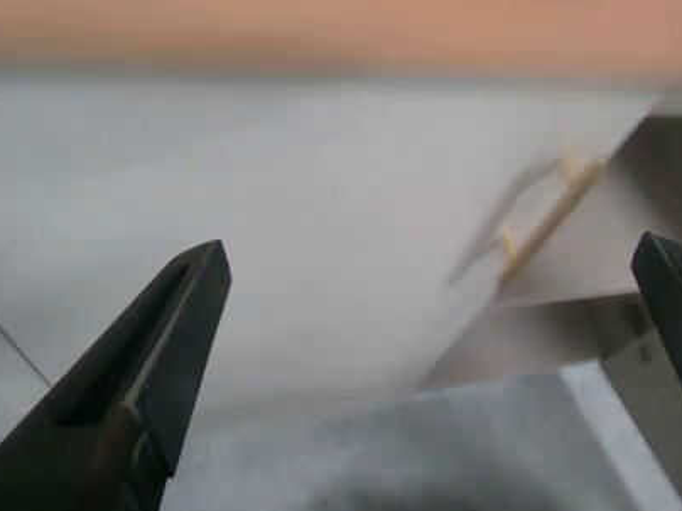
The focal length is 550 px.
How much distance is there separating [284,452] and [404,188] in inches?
25.36

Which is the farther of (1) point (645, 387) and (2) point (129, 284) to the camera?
(1) point (645, 387)

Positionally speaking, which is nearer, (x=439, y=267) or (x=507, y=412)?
(x=439, y=267)

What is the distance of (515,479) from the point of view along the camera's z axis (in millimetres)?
910

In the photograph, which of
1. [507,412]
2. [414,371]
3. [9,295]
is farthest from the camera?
[507,412]

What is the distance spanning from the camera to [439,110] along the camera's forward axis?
0.288m

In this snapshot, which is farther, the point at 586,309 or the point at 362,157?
the point at 586,309

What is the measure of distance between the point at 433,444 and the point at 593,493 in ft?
1.007

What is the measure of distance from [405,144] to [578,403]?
0.892 m

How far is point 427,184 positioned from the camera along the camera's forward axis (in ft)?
1.149

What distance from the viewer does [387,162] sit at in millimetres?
322

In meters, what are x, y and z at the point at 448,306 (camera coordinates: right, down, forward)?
(0.108, 0.051, 0.541)

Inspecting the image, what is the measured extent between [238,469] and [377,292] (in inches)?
19.99

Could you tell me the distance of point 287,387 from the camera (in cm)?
63.8

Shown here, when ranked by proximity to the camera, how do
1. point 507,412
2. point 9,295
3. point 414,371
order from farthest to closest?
point 507,412, point 414,371, point 9,295

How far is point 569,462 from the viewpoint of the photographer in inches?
37.16

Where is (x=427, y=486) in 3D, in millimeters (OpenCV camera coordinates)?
(144, 382, 881)

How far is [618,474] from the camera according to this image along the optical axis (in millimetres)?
948

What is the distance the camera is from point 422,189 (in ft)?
1.166

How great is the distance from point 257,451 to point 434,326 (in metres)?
0.433

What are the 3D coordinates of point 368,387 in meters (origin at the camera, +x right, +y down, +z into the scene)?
(0.038, 0.172, 0.712)

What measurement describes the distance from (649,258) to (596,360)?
2.938 ft

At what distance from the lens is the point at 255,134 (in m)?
0.278
